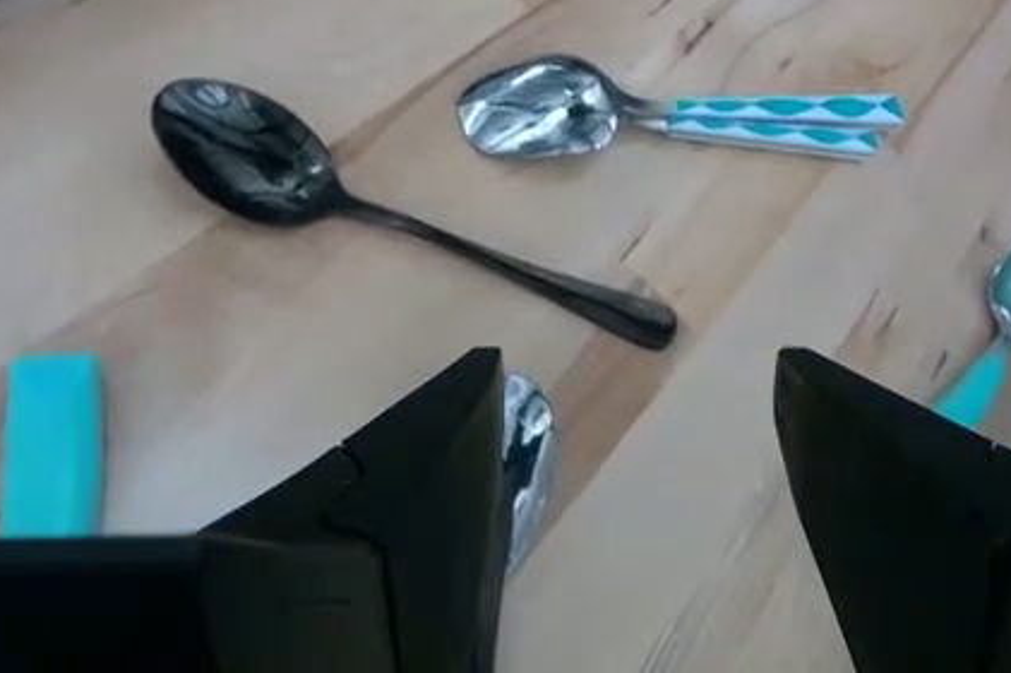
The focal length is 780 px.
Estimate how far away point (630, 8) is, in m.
0.324
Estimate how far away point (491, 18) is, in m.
0.294
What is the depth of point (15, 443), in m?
0.173
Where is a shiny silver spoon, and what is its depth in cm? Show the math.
Pixel: (527, 407)
Edge pixels: (529, 378), (529, 551)
Size in the image = 551 - 378 = 173 px
Real size ≈ 4.9 cm
Distance = focal length * real size / size in the image = 780 * 4.9 / 173 = 22.1 cm
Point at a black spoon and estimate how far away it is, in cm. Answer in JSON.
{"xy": [243, 147], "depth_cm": 21.6}
